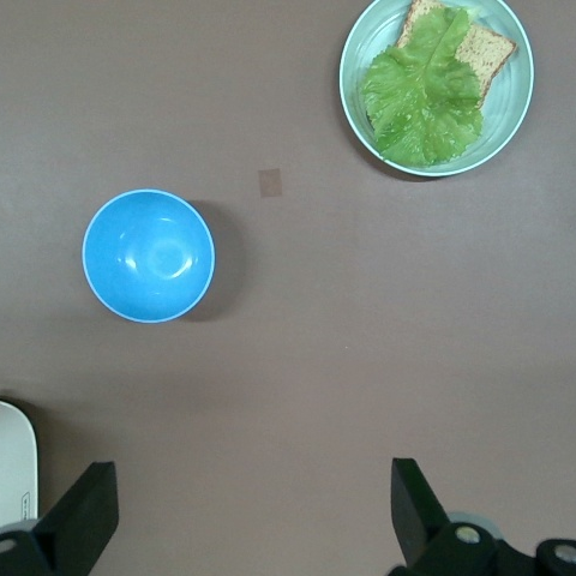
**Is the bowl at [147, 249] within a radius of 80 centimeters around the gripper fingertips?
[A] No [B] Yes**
[B]

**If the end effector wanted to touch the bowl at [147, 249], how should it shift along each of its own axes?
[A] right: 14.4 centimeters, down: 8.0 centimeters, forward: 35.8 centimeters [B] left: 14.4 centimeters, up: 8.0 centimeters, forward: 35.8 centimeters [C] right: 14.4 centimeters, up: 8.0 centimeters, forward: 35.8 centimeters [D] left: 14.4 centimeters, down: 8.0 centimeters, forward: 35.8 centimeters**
[B]

